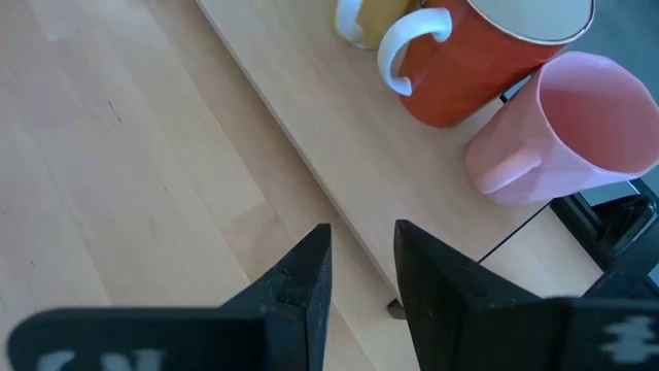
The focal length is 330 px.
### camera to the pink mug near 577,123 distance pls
9.7 in

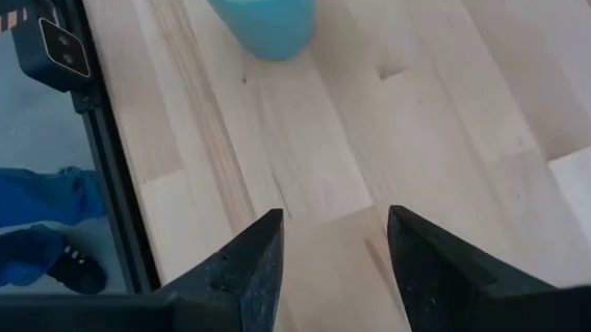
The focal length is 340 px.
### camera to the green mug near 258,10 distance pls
8.7 in

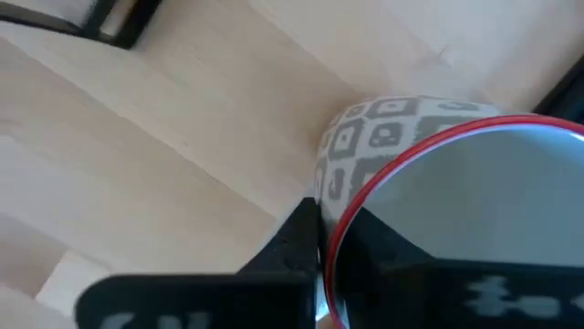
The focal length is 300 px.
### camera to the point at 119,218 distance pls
7.4 in

